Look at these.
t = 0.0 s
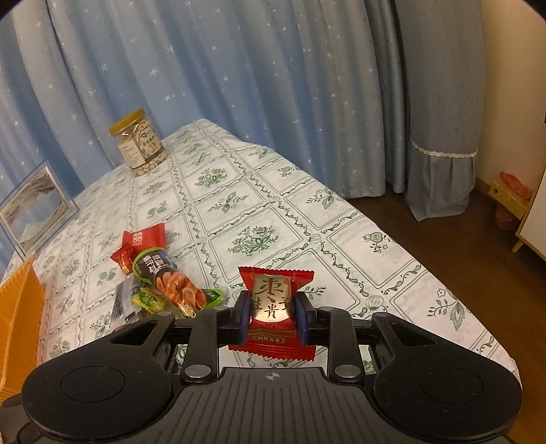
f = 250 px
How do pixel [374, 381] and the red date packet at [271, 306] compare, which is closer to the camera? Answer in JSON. {"result": "pixel [374, 381]"}
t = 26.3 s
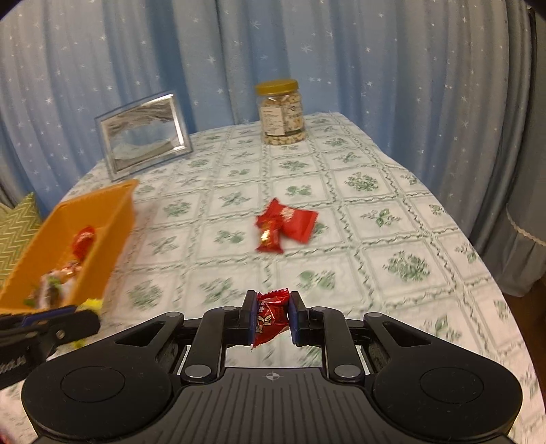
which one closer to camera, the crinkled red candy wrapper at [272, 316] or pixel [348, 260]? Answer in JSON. {"result": "crinkled red candy wrapper at [272, 316]"}
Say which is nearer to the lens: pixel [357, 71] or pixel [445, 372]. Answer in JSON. {"result": "pixel [445, 372]"}
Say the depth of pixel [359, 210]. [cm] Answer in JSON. {"result_cm": 32.9}
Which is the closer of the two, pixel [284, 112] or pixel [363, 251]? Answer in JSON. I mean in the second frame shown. {"result": "pixel [363, 251]"}
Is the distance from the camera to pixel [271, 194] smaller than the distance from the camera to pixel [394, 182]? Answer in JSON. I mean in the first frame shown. {"result": true}
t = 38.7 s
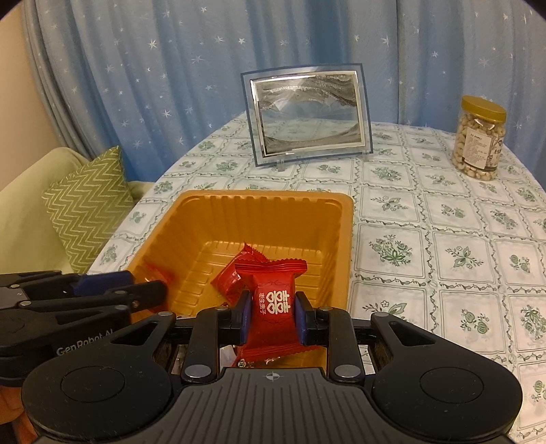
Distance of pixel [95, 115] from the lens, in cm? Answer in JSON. {"result_cm": 83.8}
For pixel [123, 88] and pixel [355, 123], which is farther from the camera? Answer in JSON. {"result": "pixel [123, 88]"}
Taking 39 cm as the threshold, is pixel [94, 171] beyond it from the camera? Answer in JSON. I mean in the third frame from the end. {"result": true}
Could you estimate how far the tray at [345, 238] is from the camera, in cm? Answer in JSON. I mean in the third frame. {"result_cm": 21.8}
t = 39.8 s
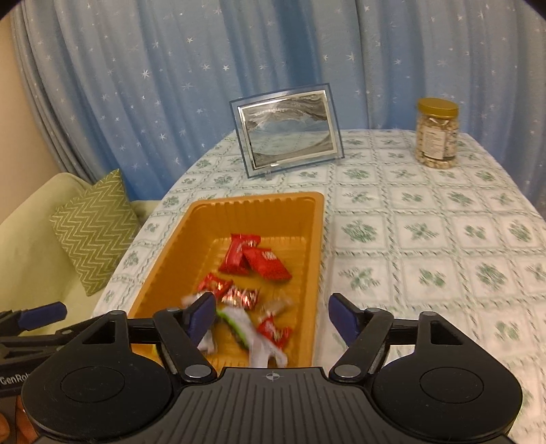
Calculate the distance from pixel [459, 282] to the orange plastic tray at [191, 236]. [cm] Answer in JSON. {"result_cm": 38.6}
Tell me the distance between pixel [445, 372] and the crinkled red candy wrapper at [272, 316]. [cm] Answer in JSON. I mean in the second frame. {"result_cm": 9.0}
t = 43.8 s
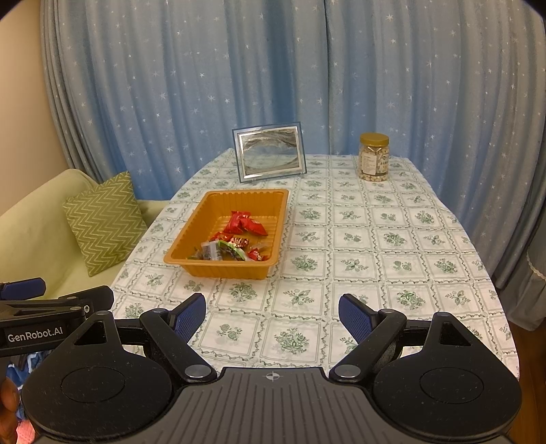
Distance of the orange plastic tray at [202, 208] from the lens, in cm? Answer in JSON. {"result_cm": 58.4}
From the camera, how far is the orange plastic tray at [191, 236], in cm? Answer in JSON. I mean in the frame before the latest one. {"result_cm": 37.5}
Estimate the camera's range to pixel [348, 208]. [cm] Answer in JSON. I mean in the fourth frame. {"result_cm": 40.8}
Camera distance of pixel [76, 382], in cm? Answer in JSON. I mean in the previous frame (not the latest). {"result_cm": 4.1}
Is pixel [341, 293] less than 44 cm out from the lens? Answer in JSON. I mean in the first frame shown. {"result": true}
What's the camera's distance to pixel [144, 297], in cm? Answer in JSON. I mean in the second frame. {"result_cm": 26.5}
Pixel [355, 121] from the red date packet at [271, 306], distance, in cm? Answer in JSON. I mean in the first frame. {"result_cm": 116.1}
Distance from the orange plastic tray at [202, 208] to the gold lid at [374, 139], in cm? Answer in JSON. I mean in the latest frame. {"result_cm": 53.0}
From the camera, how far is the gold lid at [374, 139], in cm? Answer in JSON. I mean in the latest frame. {"result_cm": 68.2}
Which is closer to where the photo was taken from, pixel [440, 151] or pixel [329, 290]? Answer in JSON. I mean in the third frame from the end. {"result": "pixel [329, 290]"}
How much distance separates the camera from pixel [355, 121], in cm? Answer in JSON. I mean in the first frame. {"result_cm": 106.1}
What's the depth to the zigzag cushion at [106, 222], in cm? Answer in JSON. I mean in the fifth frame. {"result_cm": 96.3}
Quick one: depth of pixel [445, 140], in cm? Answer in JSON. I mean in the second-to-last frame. {"result_cm": 40.2}
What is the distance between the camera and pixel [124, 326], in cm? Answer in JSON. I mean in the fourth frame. {"result_cm": 7.2}
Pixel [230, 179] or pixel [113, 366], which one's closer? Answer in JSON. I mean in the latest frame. {"result": "pixel [113, 366]"}
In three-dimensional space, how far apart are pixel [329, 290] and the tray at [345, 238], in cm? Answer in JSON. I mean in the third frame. {"result_cm": 5.1}
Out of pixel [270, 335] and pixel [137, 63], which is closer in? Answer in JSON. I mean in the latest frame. {"result": "pixel [270, 335]"}
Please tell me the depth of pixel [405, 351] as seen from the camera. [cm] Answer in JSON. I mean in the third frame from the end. {"result_cm": 6.1}
